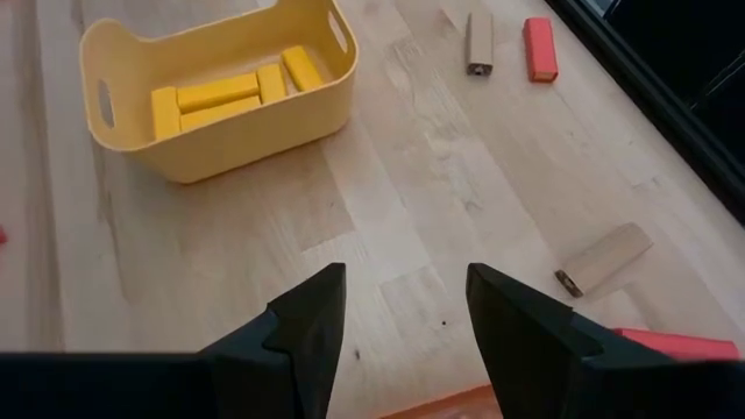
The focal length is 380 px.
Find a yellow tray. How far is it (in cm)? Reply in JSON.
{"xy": [130, 64], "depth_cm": 32.7}
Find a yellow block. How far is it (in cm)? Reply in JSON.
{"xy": [203, 97], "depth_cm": 34.5}
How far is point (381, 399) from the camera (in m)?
0.257
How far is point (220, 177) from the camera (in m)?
0.330
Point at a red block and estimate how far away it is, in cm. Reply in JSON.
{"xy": [537, 30], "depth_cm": 37.9}
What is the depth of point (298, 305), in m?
0.075
